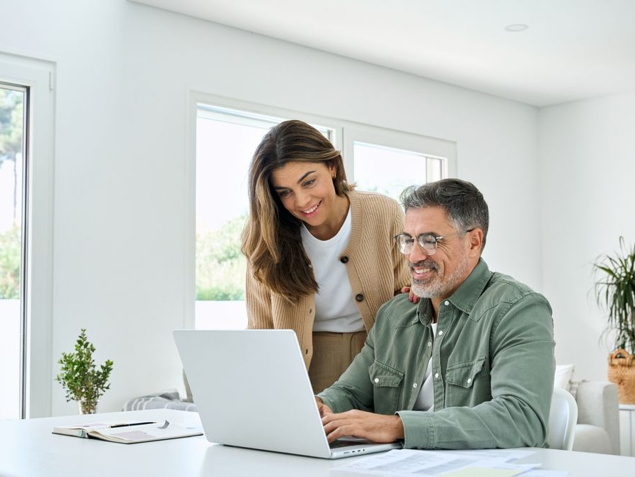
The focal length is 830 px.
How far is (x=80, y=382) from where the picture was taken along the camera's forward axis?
3486 millimetres

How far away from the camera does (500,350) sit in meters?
1.69

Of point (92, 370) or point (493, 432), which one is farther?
point (92, 370)

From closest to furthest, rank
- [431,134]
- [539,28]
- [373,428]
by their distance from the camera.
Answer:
[373,428]
[539,28]
[431,134]

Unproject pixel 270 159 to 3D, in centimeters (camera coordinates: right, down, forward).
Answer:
(-13, -21, 221)

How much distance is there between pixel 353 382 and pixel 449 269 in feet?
1.22

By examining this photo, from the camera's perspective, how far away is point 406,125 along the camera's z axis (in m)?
5.67

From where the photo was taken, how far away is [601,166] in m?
6.32

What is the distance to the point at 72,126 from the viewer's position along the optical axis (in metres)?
3.99

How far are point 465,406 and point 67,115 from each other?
115 inches

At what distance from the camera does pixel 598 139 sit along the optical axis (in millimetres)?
6352

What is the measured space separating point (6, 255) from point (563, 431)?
288 centimetres

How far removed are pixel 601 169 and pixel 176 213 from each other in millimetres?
3527

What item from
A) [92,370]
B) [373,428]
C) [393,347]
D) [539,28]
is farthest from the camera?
[539,28]

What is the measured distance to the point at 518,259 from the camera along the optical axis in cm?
645

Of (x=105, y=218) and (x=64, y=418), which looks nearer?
(x=64, y=418)

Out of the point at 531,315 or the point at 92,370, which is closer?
the point at 531,315

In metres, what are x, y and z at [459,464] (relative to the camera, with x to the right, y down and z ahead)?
(0.22, 0.35, 1.29)

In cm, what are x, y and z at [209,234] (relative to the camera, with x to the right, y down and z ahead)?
(-59, -2, 457)

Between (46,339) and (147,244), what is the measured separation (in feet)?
2.32

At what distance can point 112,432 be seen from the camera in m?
1.71

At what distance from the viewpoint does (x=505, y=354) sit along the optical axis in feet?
5.42

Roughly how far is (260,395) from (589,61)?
462 centimetres
